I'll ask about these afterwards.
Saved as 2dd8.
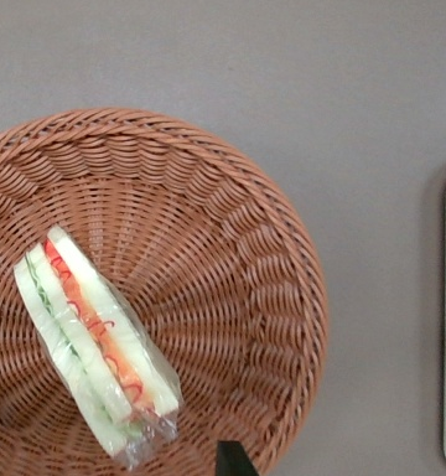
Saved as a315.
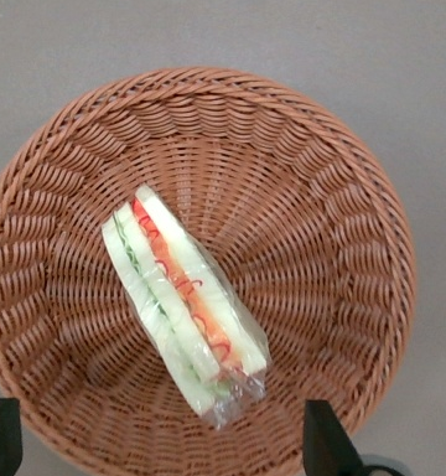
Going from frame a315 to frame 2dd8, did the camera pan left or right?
right
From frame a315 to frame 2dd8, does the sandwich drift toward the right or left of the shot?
left
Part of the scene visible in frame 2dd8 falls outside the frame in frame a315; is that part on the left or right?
right
